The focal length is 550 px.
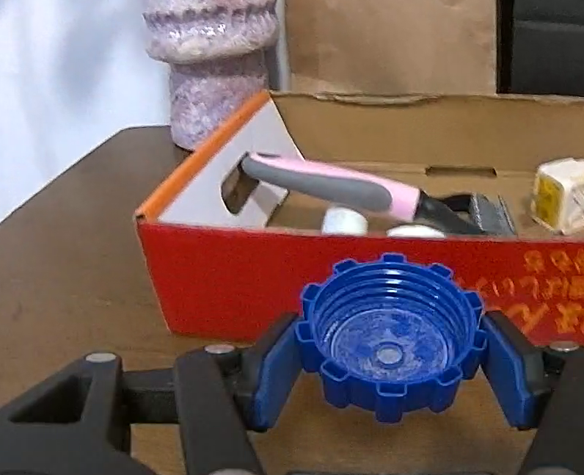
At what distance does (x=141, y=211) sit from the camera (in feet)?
0.857

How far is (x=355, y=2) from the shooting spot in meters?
0.468

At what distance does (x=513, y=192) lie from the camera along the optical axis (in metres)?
0.397

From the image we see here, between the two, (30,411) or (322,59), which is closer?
(30,411)

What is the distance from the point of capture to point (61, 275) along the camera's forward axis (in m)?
0.355

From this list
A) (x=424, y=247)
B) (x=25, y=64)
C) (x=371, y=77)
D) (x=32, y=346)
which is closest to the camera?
(x=424, y=247)

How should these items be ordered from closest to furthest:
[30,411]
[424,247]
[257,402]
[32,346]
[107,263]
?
[30,411] < [257,402] < [424,247] < [32,346] < [107,263]

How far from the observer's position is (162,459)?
219mm

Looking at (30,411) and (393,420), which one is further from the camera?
(393,420)

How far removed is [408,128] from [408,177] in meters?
0.039

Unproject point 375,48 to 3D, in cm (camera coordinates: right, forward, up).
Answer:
(7.3, 47.7, 17.3)

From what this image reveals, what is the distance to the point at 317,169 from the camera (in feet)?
1.078

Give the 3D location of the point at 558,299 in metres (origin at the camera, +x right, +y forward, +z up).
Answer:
(0.117, 0.223, -0.029)

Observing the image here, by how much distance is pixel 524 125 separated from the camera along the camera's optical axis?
402mm

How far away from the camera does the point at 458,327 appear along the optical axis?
0.144m

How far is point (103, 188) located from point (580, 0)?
1.461 feet

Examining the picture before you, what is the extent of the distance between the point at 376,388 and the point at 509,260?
11.6 cm

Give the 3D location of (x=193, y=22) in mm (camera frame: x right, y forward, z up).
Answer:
(-92, 452, 185)

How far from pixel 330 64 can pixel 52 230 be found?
0.296 m

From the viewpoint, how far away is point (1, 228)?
16.82 inches

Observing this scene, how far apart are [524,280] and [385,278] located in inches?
3.81

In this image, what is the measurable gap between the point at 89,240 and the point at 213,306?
172mm

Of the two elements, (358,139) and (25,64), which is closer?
(358,139)
